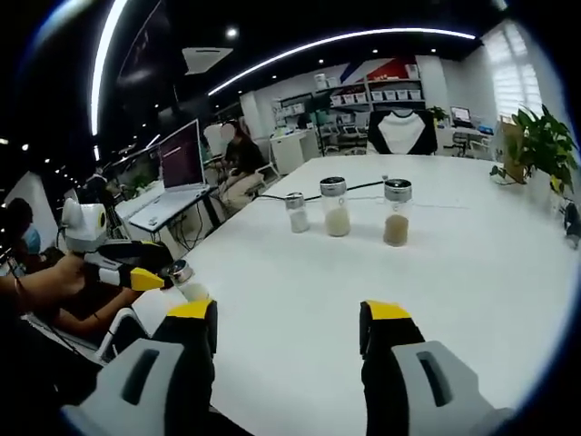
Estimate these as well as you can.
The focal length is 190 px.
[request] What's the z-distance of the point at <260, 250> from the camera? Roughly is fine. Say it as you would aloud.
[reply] Forty-four centimetres.
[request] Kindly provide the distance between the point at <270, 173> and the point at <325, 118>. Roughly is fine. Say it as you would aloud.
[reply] One hundred ninety-eight centimetres.
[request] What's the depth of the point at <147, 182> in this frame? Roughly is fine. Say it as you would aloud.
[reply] Two hundred thirty-eight centimetres.
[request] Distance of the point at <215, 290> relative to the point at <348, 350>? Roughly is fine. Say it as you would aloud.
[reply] Twenty-eight centimetres.
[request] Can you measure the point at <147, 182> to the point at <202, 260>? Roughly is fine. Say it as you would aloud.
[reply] Two hundred eighty-four centimetres.
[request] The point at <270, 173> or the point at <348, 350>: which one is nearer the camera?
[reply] The point at <348, 350>.
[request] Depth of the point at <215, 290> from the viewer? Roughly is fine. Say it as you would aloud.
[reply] Thirty-five centimetres.
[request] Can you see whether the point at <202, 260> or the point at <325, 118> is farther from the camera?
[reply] The point at <325, 118>.
